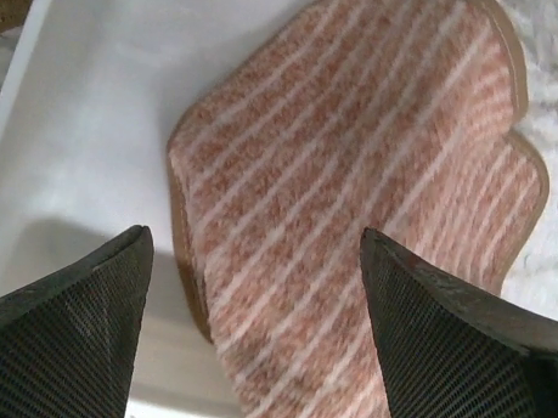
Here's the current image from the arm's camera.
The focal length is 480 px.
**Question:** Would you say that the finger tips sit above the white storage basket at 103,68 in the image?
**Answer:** No.

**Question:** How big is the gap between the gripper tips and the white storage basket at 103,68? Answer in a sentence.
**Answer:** It's 12.6 cm.

